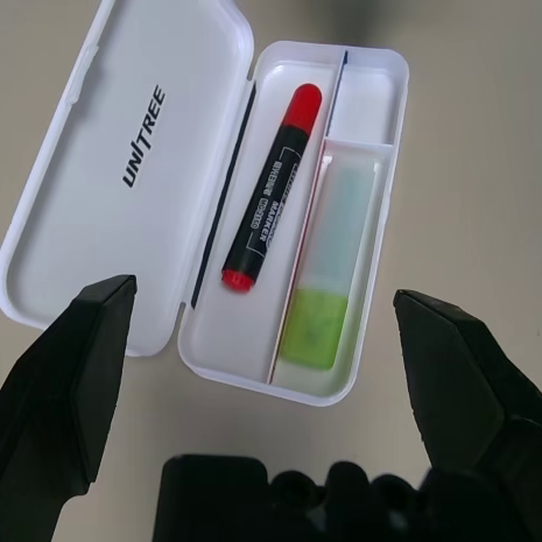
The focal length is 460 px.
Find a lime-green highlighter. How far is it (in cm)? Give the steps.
Pixel: (317, 311)
Endpoints: (302, 253), (355, 266)
Apparent size = sqrt((355 - 302)^2 + (266 - 253)^2) = 55 px
Physical size ≈ 2.7 cm
Depth = focal length * physical size / apparent size = 460 * 2.7 / 55 = 22.6 cm
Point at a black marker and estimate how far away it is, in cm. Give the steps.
Pixel: (247, 255)
Endpoints: (257, 181), (288, 193)
Apparent size = sqrt((288 - 257)^2 + (193 - 181)^2) = 33 px
Physical size ≈ 1.7 cm
Depth = focal length * physical size / apparent size = 460 * 1.7 / 33 = 23.7 cm
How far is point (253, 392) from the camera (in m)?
0.221
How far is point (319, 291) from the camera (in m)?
0.219
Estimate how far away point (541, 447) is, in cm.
6.8
